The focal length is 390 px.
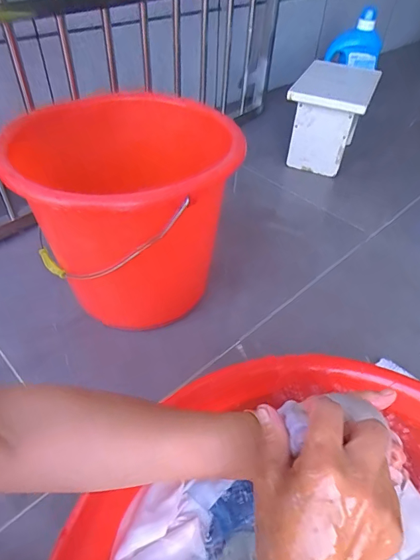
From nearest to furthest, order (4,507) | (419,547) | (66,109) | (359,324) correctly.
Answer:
1. (419,547)
2. (4,507)
3. (66,109)
4. (359,324)

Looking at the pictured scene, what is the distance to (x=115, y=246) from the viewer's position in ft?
1.730

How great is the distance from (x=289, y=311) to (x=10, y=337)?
510mm

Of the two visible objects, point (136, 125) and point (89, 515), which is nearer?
point (89, 515)

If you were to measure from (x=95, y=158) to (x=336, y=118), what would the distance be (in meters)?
0.636

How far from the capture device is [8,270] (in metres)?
0.796

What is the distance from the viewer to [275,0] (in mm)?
1262

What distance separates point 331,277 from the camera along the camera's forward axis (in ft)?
2.692

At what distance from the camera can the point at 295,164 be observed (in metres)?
1.165

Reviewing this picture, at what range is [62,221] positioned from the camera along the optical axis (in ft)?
1.639

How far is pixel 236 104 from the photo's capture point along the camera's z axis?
1.386 m

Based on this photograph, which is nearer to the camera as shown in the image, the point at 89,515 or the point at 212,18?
the point at 89,515

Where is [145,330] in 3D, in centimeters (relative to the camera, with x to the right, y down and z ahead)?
(-11.7, 9.2, 70.9)

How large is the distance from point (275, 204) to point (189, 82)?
1.552 feet

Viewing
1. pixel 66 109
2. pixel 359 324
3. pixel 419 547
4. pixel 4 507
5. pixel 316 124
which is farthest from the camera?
pixel 316 124

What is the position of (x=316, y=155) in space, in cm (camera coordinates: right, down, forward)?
(30.5, -35.3, 112.8)

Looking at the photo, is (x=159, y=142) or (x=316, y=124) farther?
(x=316, y=124)

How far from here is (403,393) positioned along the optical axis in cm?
47.2

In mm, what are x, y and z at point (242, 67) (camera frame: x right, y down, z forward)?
(106, -691, 1312)

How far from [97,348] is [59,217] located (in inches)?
11.52

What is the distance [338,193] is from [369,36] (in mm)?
707

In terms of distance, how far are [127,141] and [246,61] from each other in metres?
0.765

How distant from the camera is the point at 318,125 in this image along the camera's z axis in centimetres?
107.0
